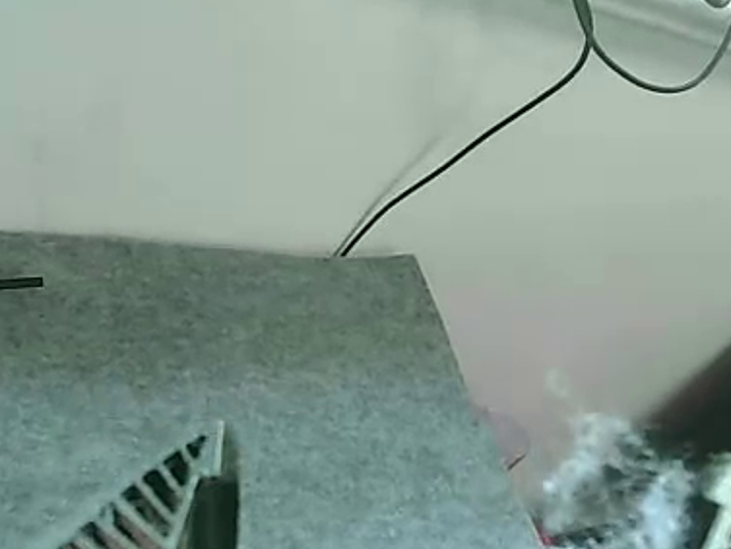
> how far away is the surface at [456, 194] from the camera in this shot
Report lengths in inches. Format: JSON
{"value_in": 23.6}
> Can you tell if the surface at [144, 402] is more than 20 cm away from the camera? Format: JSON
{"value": true}
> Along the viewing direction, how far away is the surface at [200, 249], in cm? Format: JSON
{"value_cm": 55.0}
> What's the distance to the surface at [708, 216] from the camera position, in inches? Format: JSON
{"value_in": 28.7}
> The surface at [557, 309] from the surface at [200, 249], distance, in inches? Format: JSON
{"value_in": 13.9}
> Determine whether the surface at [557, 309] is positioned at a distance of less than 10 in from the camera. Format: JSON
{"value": false}
